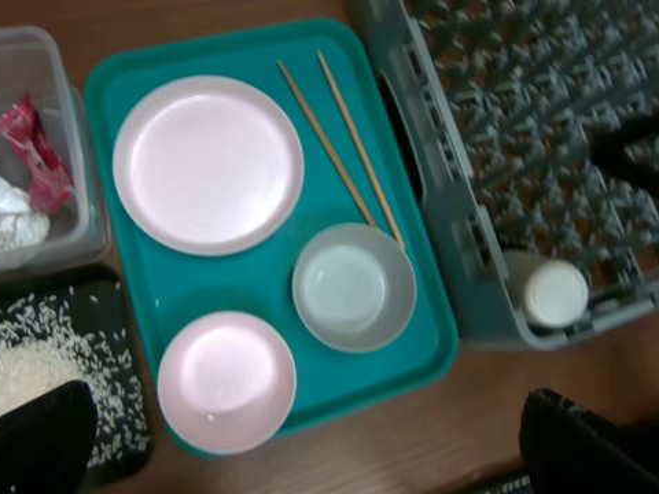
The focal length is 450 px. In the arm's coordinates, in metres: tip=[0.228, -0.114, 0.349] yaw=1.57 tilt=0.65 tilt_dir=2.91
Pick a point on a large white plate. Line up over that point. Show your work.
Large white plate: pixel (206, 150)
Spot straight below the gripper: (247, 346)
Error right in the picture ≈ -0.047 m
Error up in the picture ≈ 0.197 m
Picture right, in the arm's axes = (cos(yaw), sin(yaw)) = (cos(1.57), sin(1.57)) = (0.001, 1.000)
Picture up, in the arm's axes = (-sin(yaw), cos(yaw)) = (-1.000, 0.001)
Move = error right * picture right + error up * picture up = -0.047 * (0.001, 1.000) + 0.197 * (-1.000, 0.001) = (-0.197, -0.047) m
New position = tip + move = (0.228, -0.114) + (-0.197, -0.047) = (0.031, -0.161) m
Length of the move = sqrt((-0.197)^2 + (-0.047)^2) = 0.203 m
Already lined up (within 0.02 m)? 0.203 >= 0.02, so no
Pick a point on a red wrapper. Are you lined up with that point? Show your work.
Red wrapper: pixel (21, 125)
Spot straight below the gripper: (247, 346)
Error right in the picture ≈ -0.216 m
Error up in the picture ≈ 0.201 m
Picture right, in the arm's axes = (cos(yaw), sin(yaw)) = (cos(1.57), sin(1.57)) = (0.001, 1.000)
Picture up, in the arm's axes = (-sin(yaw), cos(yaw)) = (-1.000, 0.001)
Move = error right * picture right + error up * picture up = -0.216 * (0.001, 1.000) + 0.201 * (-1.000, 0.001) = (-0.201, -0.216) m
New position = tip + move = (0.228, -0.114) + (-0.201, -0.216) = (0.027, -0.330) m
Length of the move = sqrt((-0.201)^2 + (-0.216)^2) = 0.295 m
Lined up (within 0.02 m)? 0.295 >= 0.02, so no
